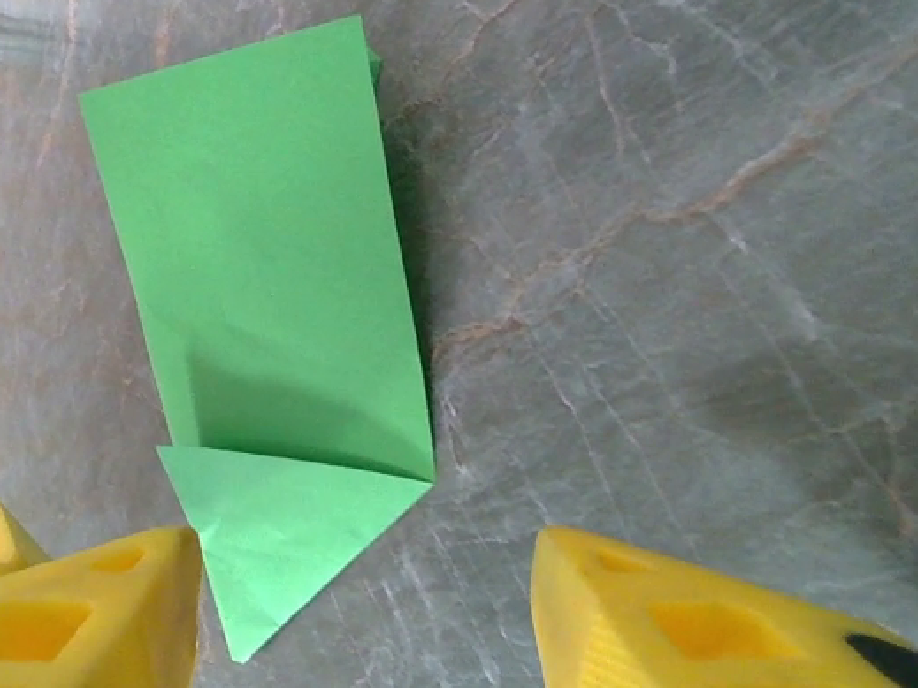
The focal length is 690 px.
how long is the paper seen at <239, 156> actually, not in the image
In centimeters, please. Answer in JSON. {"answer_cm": 14.0}
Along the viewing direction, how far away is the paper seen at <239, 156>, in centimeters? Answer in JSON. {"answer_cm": 16.2}
